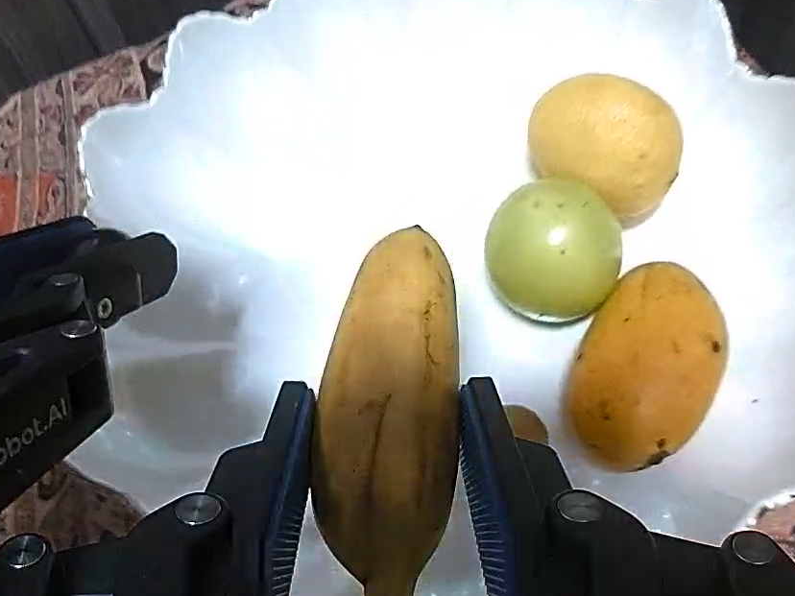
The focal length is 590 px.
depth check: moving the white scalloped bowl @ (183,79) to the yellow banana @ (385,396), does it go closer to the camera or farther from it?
Closer.
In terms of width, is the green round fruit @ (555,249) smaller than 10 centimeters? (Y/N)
Y.
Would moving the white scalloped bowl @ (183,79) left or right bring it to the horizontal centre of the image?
Right.
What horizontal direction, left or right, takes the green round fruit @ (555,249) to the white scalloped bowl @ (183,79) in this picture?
Left.
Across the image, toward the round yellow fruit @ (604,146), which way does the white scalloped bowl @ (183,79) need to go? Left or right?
Right.
